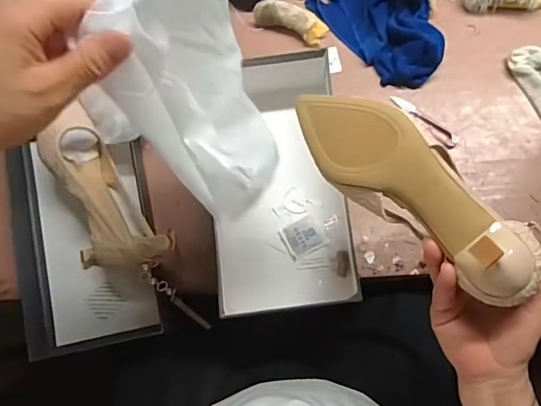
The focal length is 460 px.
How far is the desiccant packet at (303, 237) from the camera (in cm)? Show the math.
Endpoints: (286, 248), (324, 227)
Actual size ≈ 5.5 cm
Apparent size = √((324 − 286)² + (248 − 227)²) = 43 px
Depth = focal length × actual size / apparent size = 460 × 5.5 / 43 = 58.8 cm
